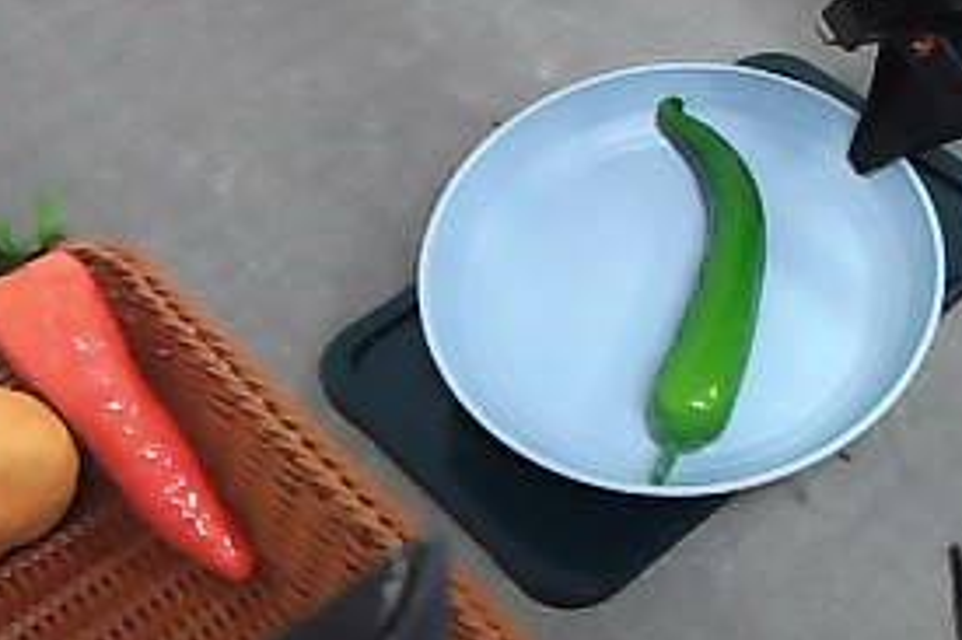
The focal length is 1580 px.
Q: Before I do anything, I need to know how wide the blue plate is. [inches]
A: 8.2 inches
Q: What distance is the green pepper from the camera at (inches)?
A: 23.7 inches
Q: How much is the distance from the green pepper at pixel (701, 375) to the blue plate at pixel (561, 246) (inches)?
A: 4.2 inches
